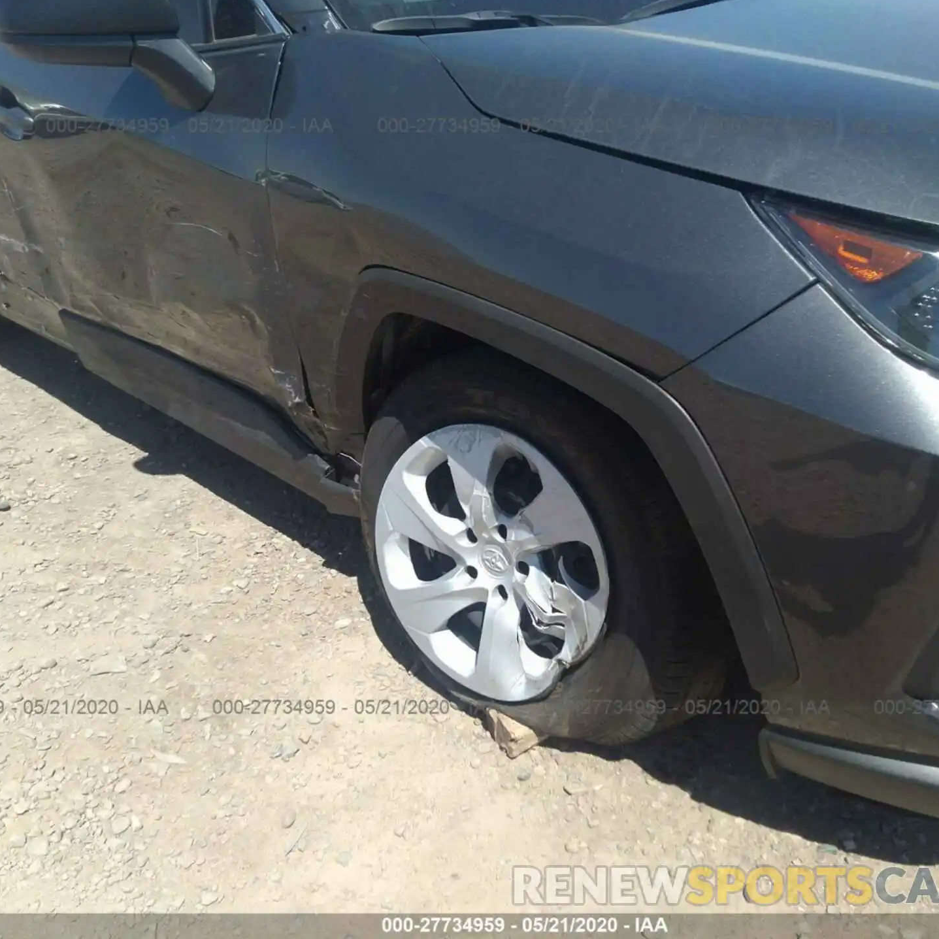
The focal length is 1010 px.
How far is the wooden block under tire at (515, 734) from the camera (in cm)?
223.2
